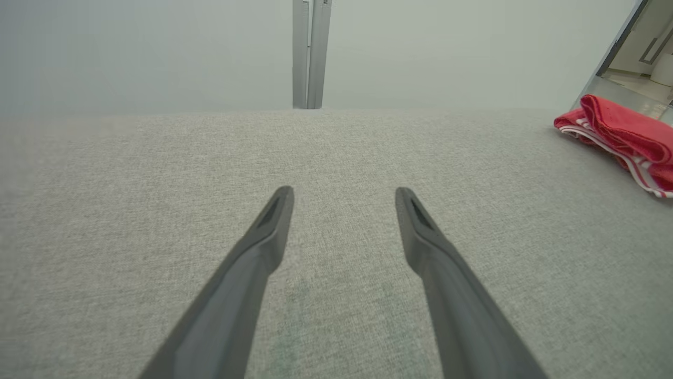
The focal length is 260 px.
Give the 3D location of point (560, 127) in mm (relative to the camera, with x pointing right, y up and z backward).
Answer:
(328, 77, -364)

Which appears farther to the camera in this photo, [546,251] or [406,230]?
[546,251]

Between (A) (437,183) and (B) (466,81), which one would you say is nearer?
(A) (437,183)

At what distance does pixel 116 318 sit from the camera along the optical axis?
115 mm

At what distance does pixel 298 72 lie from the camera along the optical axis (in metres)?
0.595

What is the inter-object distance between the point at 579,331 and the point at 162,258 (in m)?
0.241

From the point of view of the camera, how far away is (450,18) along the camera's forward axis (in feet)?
2.007

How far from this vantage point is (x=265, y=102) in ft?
2.022

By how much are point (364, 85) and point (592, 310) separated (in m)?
0.613

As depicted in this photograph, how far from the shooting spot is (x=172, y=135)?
248mm

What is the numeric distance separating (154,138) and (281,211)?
0.223m

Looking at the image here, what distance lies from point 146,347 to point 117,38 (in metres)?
0.587

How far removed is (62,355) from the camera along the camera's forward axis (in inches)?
3.97

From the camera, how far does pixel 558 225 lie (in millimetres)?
202

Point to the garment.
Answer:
(625, 127)

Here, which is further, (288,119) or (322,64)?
(322,64)

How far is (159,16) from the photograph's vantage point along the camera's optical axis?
0.456 meters

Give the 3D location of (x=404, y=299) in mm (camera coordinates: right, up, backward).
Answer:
(37, -65, -139)
